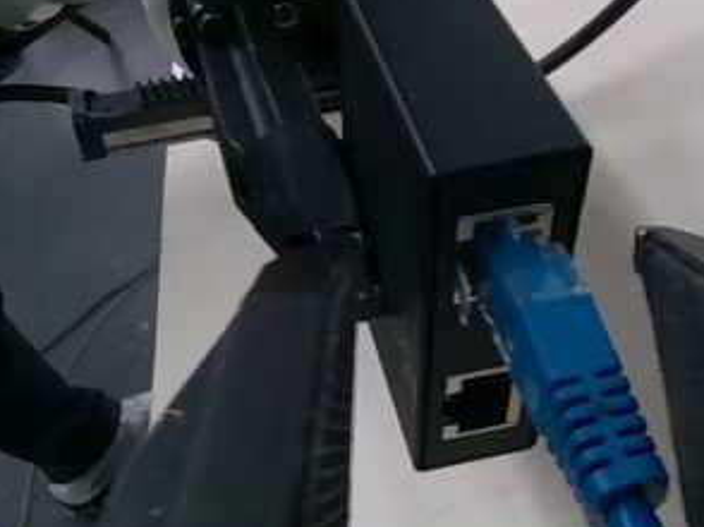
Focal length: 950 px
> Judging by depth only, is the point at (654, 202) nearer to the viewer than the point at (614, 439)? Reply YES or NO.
NO.
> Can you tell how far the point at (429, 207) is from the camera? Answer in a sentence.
It's about 11.3 centimetres away.
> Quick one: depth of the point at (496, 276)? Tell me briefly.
11.3 centimetres from the camera.
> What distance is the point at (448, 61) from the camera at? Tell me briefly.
About 12.5 centimetres from the camera.
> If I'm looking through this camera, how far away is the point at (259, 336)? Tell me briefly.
Somewhere near 7.5 centimetres.
